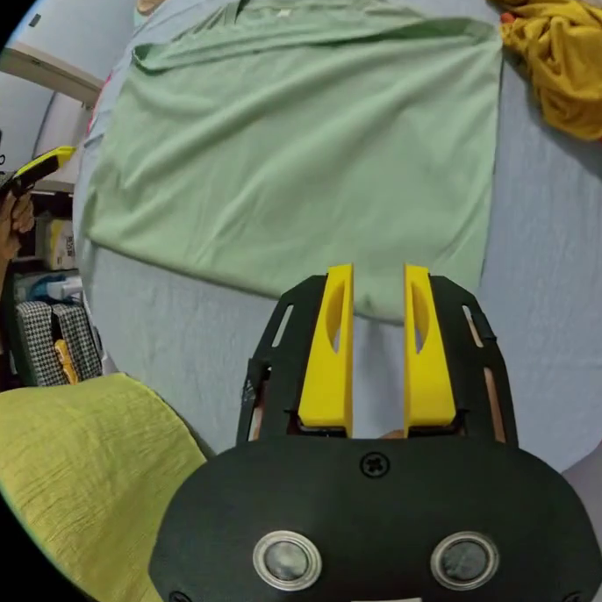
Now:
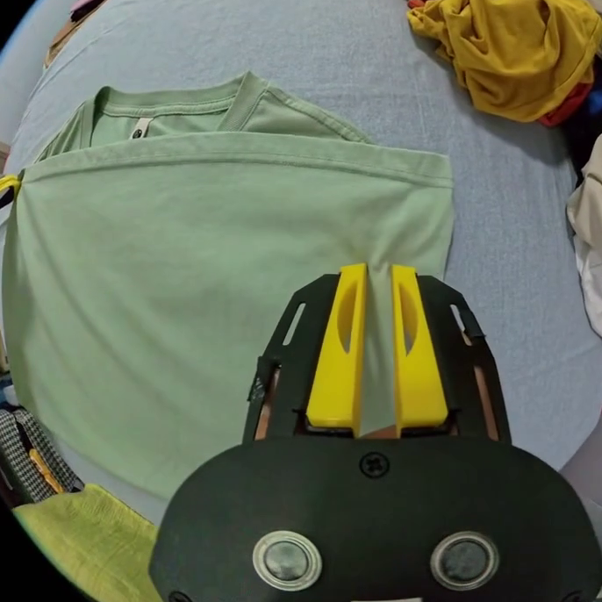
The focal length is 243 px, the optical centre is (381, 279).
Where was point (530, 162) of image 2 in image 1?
[586, 176]
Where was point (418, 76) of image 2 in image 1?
[499, 84]
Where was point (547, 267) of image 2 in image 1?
[582, 272]
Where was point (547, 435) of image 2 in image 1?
[547, 434]
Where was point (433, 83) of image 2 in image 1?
[512, 92]
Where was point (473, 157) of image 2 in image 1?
[534, 162]
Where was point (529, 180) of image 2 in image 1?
[581, 192]
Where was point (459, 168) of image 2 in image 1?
[520, 169]
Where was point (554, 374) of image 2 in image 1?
[568, 374]
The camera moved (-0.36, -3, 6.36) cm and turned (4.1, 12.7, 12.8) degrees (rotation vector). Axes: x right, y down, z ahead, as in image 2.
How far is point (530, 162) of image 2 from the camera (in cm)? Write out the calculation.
In image 1: (586, 176)
Lens distortion: too large to triangulate
Depth ~ 28.1 cm
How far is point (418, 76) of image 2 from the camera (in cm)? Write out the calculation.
In image 1: (499, 84)
Lens distortion: too large to triangulate
Depth ~ 23.9 cm
